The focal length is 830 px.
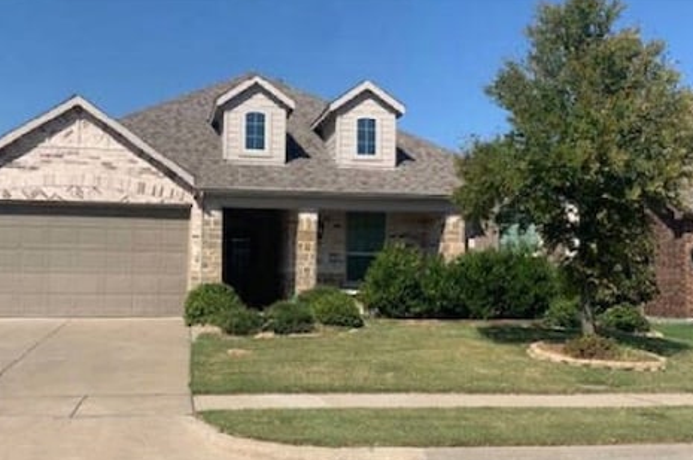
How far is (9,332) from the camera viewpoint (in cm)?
1721

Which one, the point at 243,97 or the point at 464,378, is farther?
the point at 243,97

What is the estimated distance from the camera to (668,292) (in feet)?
75.6

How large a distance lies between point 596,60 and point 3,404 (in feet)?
34.7

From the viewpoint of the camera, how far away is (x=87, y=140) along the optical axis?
20.3 metres

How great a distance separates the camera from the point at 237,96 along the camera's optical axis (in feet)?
72.9

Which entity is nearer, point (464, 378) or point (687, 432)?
point (687, 432)

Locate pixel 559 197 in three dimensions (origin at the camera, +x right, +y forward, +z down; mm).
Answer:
(3627, 14476, -558)

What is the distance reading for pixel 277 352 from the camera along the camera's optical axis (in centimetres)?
1462

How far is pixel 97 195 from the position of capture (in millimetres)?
20263

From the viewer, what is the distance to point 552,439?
8.63 meters

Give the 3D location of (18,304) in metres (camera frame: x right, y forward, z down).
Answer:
(-8.01, 19.96, 1.82)

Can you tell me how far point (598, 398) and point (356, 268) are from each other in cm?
1224

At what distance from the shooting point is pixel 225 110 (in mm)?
22393

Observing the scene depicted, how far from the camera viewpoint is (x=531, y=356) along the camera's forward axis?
14.8 meters

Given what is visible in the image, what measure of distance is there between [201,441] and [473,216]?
7.99 m

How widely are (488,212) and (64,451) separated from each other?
29.9 ft

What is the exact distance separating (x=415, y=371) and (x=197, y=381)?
343cm

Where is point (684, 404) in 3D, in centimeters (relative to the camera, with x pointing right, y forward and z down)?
(442, 1119, 229)

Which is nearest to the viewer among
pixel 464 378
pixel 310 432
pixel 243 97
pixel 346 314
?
pixel 310 432

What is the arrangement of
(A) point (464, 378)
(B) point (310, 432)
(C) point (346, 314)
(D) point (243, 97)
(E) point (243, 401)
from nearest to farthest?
(B) point (310, 432), (E) point (243, 401), (A) point (464, 378), (C) point (346, 314), (D) point (243, 97)

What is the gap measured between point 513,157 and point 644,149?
6.72ft
